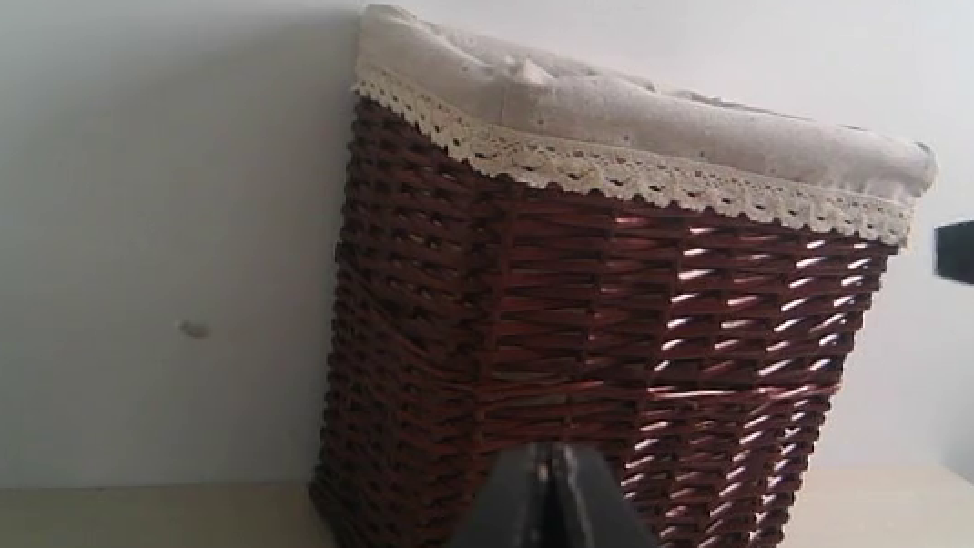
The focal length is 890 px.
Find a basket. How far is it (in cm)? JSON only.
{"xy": [514, 312], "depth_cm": 43.0}
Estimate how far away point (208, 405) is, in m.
0.645
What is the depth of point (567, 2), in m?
0.646
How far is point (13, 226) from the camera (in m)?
0.550
